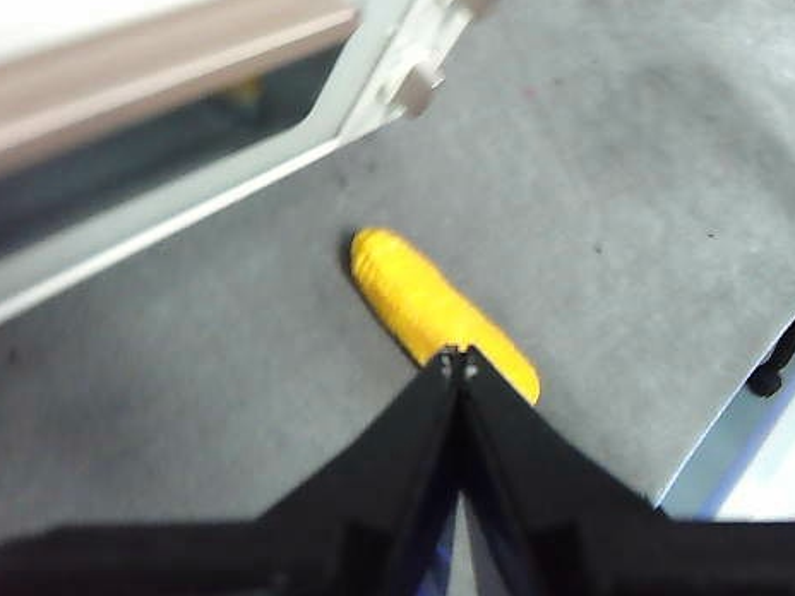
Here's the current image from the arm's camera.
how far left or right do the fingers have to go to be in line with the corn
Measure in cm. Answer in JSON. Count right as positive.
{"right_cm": -1.6}

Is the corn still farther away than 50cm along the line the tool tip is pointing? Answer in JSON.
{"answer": false}

